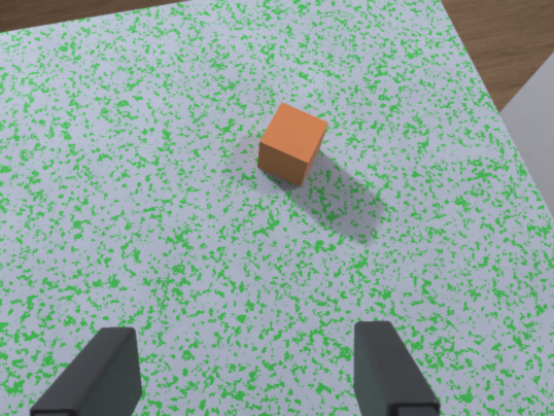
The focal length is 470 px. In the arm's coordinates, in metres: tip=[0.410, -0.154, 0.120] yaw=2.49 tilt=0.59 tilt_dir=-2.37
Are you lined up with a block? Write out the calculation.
Block: at (290, 144)
Spot straight below the gripper: (239, 388)
Error right in the image ≈ 0.037 m
Error up in the image ≈ 0.168 m
Image right, in the arm's axes = (cos(yaw), sin(yaw)) = (cos(2.49), sin(2.49)) = (-0.795, 0.606)
Image up, in the arm's axes = (-sin(yaw), cos(yaw)) = (-0.606, -0.795)
Move = error right × image right + error up × image up = 0.037 × (-0.795, 0.606) + 0.168 × (-0.606, -0.795) = (-0.131, -0.111) m
Goal = tip + move = (0.410, -0.154) + (-0.131, -0.111) = (0.279, -0.265) m
Length of the move = √((-0.131)² + (-0.111)²) = 0.172 m
Lined up (within 0.02 m)? 0.172 ≥ 0.02, so no
